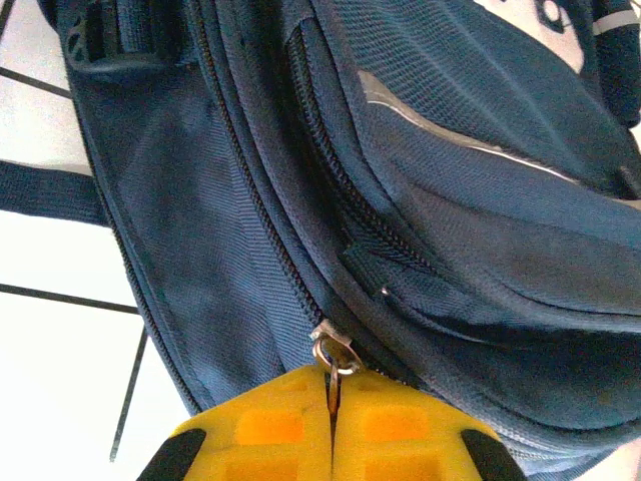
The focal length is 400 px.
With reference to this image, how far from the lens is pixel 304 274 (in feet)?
0.30

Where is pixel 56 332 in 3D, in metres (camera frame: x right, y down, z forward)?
(-0.128, 0.044, 0.192)

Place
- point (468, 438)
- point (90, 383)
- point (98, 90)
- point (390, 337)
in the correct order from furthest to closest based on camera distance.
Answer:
1. point (90, 383)
2. point (98, 90)
3. point (390, 337)
4. point (468, 438)

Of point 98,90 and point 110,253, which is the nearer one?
point 98,90

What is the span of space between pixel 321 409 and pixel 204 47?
84 millimetres

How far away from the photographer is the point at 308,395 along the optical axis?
7.6 centimetres

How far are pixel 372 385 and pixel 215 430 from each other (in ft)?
0.11

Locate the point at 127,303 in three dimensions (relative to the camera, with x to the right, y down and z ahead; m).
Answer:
(-0.100, 0.031, 0.206)

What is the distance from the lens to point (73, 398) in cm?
19.4

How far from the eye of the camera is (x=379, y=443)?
62 millimetres

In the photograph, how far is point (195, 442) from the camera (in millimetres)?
61

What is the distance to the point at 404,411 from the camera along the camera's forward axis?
0.07 meters

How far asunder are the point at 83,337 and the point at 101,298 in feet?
0.07

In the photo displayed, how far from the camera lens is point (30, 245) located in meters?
0.19

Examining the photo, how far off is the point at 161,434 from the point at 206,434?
0.18 metres

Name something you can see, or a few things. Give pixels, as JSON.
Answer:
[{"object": "zip", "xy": [250, 190]}]

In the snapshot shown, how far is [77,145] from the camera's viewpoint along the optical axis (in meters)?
0.20

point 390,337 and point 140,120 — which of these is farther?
point 140,120
